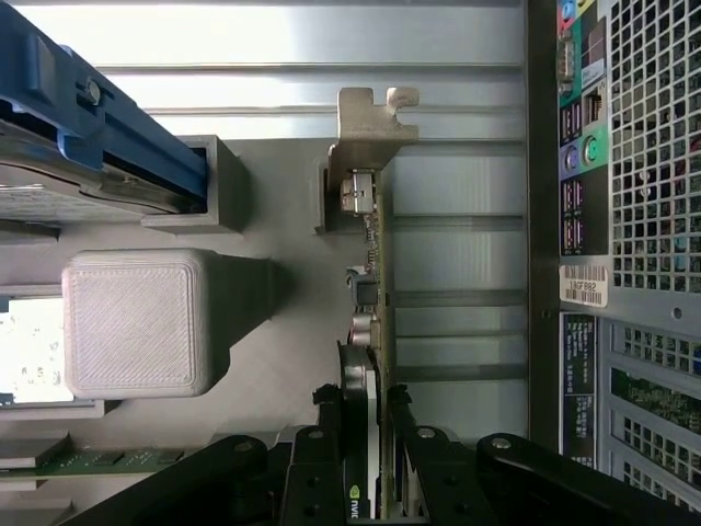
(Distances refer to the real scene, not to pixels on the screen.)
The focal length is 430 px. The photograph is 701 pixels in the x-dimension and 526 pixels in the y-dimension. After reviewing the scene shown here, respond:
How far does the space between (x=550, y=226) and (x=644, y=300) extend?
0.219 ft

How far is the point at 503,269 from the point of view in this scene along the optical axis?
0.750 ft

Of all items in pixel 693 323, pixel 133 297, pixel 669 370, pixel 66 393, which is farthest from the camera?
pixel 66 393

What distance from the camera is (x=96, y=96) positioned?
0.097 metres

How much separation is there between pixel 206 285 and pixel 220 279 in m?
0.011

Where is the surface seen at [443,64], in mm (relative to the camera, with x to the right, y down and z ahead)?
(50, -108, 227)

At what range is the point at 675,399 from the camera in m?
0.165

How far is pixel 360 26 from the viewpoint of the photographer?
226 mm

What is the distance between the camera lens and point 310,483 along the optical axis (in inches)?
3.26

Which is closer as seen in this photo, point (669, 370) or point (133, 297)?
point (133, 297)

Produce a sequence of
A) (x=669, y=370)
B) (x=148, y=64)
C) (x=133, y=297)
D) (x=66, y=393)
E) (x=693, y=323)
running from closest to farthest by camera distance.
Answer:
(x=133, y=297)
(x=693, y=323)
(x=669, y=370)
(x=66, y=393)
(x=148, y=64)

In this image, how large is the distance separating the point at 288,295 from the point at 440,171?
0.103 meters

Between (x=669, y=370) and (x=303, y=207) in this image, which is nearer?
(x=669, y=370)

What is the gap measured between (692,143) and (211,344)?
0.500 feet

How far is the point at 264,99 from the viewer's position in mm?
226

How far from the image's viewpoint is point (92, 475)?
0.190m

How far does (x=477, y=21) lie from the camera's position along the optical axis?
0.743 ft

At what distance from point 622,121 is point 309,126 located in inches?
5.59

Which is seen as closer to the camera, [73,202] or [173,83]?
[73,202]

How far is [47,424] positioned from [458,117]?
0.865 feet

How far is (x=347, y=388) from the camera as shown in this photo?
0.143m

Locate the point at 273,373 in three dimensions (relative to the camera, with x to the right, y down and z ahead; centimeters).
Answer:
(-3.9, 5.4, 22.1)

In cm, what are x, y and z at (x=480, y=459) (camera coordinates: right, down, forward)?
(3.0, 4.4, 9.9)
